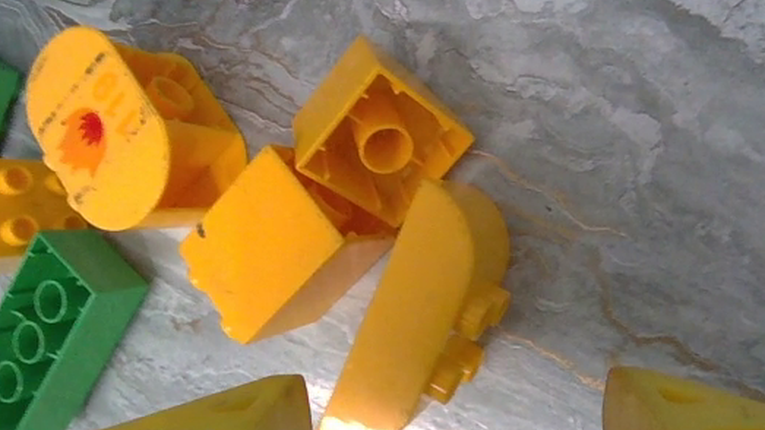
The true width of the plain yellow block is 40 mm.
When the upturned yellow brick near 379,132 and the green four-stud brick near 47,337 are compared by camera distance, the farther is the green four-stud brick.
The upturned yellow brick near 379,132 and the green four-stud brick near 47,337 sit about 123 mm from each other.
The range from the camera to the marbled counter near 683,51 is 135 mm.
